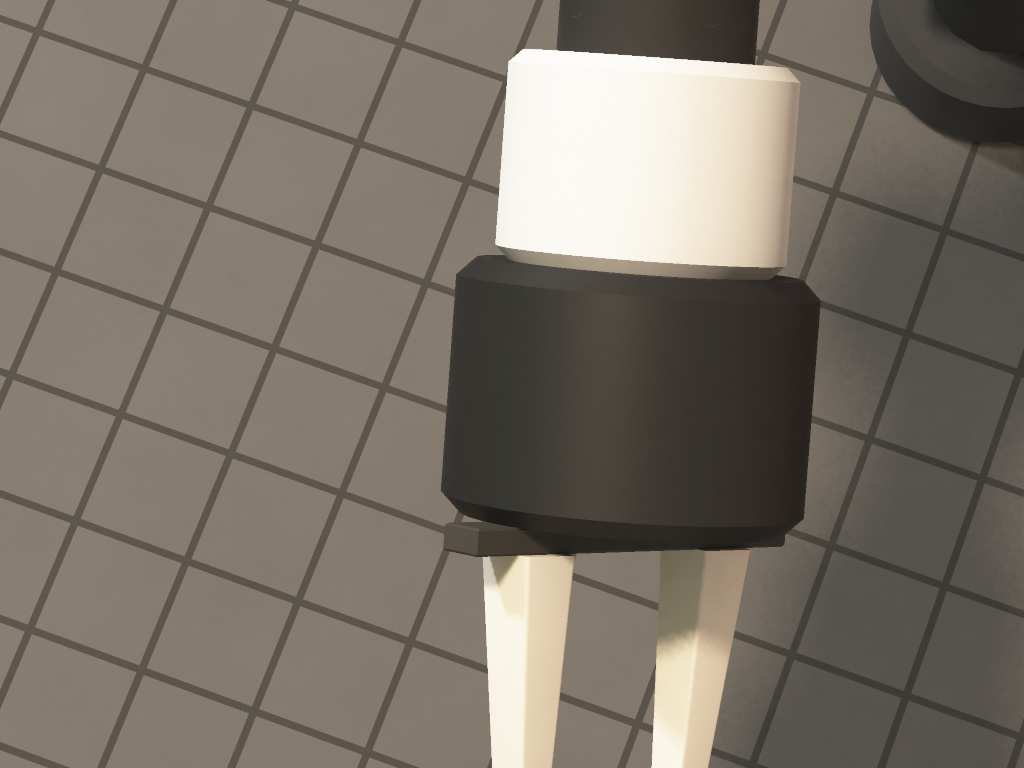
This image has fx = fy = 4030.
**Question:** How far is the spot at pixel column 158, row 751 from me, looking through this camera?
**Answer:** The distance between the camera and the spot at pixel column 158, row 751 comes out to 44.9 inches.

**Question:** How far is the spot at pixel column 583, row 6 from me, looking through this camera?
**Answer:** The distance between the camera and the spot at pixel column 583, row 6 comes out to 33.7 inches.

**Question:** How far is the spot at pixel column 910, row 52 from me, looking through this camera?
**Answer:** The distance between the camera and the spot at pixel column 910, row 52 comes out to 46.2 inches.

**Question:** How far is the spot at pixel column 566, row 68 from me, looking through this camera?
**Answer:** The distance between the camera and the spot at pixel column 566, row 68 comes out to 33.3 inches.

**Question:** How far is the spot at pixel column 682, row 192 from me, looking through this camera?
**Answer:** The distance between the camera and the spot at pixel column 682, row 192 comes out to 33.1 inches.

